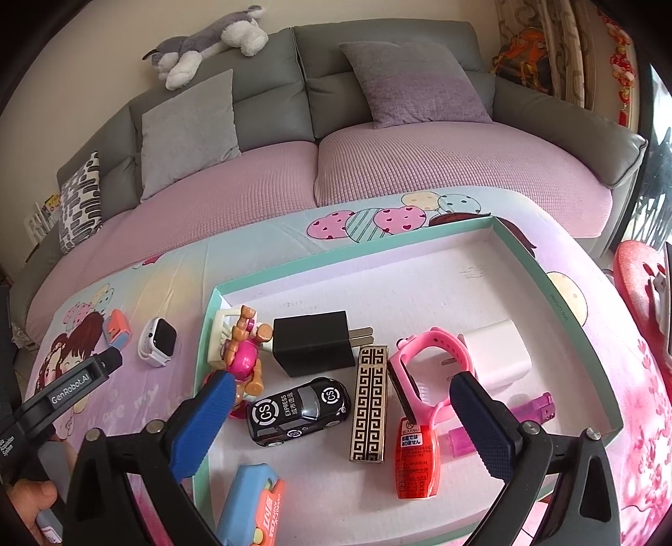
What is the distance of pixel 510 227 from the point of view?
0.804 feet

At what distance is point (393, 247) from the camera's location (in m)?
0.232

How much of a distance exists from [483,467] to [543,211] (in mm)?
353

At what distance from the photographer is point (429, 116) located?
596 mm

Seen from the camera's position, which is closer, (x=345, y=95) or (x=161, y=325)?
(x=161, y=325)

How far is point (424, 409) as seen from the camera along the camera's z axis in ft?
0.393

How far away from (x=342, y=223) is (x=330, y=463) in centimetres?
25.9

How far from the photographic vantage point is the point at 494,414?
0.070 metres

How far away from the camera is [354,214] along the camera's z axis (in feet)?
1.041

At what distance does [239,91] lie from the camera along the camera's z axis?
0.665 metres

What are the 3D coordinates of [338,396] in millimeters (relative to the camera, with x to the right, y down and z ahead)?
(-1, 64, 158)

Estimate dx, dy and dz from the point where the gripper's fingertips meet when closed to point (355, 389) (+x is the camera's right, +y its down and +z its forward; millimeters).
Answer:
(9, 29, 45)

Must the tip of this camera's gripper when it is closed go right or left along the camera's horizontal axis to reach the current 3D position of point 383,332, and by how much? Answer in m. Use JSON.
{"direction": "right", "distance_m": 0.032}

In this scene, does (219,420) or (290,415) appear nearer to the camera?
(219,420)

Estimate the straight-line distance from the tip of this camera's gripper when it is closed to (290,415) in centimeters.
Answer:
5.0

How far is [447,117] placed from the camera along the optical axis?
594mm

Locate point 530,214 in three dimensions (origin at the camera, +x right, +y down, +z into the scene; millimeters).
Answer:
(255, -110, 265)

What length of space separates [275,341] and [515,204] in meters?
0.352

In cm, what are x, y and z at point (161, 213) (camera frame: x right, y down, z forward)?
(-44.9, -20.8, 51.2)

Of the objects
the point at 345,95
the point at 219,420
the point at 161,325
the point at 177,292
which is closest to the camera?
the point at 219,420

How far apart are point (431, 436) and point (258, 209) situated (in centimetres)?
42.3

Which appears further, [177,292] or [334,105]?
[334,105]

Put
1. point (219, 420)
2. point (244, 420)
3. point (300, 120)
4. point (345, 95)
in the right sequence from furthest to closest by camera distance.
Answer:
point (300, 120)
point (345, 95)
point (244, 420)
point (219, 420)

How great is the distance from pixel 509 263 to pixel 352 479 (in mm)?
227

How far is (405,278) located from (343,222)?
0.124m

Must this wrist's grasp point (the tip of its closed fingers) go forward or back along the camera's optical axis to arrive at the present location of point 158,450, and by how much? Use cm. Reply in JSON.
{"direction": "back", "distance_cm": 7.8}

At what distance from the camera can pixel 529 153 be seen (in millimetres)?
419
